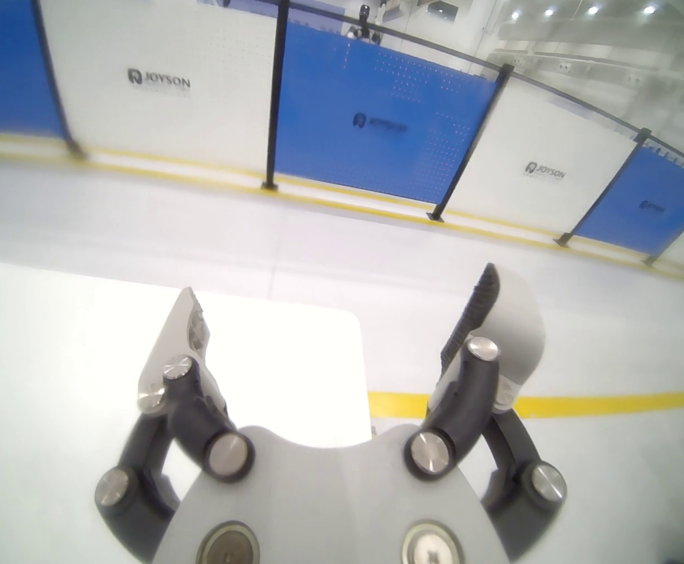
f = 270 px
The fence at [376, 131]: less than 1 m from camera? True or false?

false

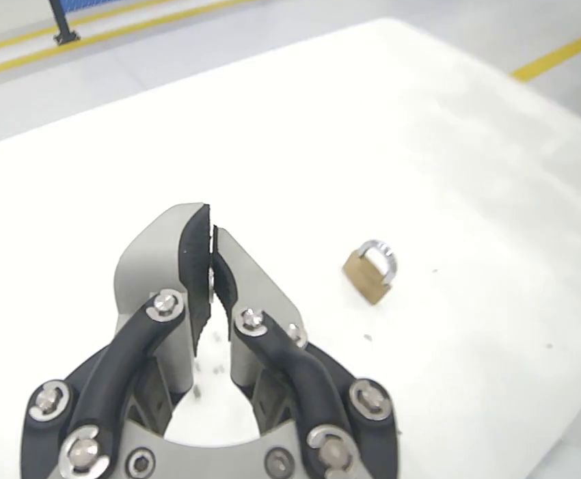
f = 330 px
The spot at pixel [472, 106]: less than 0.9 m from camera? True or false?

true

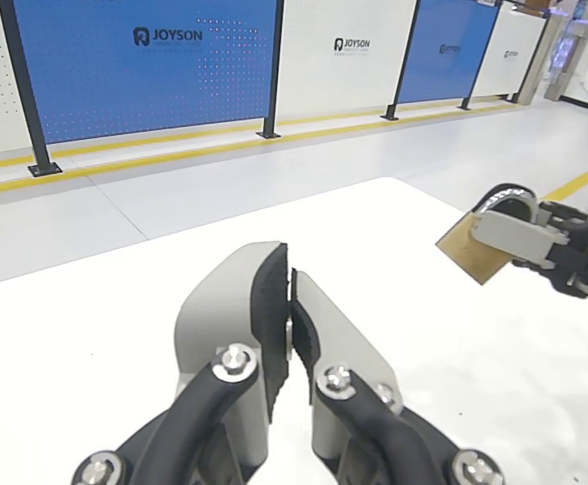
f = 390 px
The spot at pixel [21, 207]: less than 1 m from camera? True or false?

false

